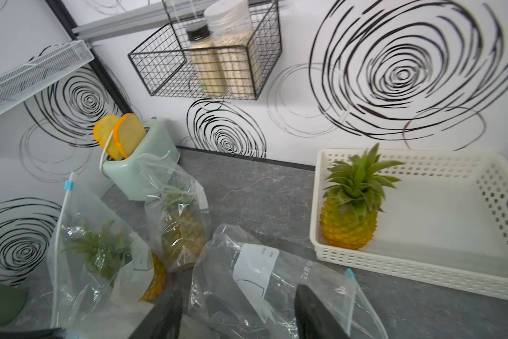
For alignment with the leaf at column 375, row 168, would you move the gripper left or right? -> Going by the photo, right.
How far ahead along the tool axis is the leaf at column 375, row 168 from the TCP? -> Estimated 223 millimeters.
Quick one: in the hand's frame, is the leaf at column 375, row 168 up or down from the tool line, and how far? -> Move the gripper 38 millimeters down.
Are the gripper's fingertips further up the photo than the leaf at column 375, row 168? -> No.
